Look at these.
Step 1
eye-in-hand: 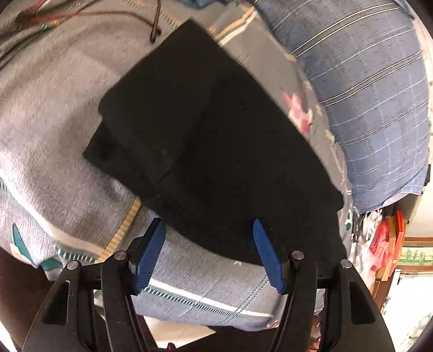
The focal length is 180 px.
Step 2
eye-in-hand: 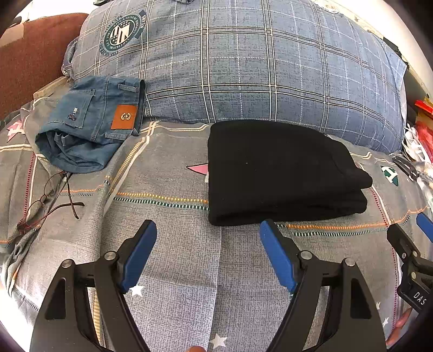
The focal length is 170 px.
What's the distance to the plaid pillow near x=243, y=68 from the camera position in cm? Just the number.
31.7
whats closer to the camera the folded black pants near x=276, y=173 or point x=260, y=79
folded black pants near x=276, y=173
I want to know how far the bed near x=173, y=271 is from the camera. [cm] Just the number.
13.4
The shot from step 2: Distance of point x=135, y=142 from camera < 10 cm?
nope
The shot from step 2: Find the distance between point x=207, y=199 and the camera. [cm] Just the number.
19.4
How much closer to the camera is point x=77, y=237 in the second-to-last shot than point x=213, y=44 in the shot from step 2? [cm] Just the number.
21.9
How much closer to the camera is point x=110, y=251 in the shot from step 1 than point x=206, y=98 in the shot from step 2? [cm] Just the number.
26.3
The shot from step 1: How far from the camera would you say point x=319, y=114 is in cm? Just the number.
31.0
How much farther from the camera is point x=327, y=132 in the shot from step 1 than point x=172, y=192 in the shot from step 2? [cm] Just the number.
13.5
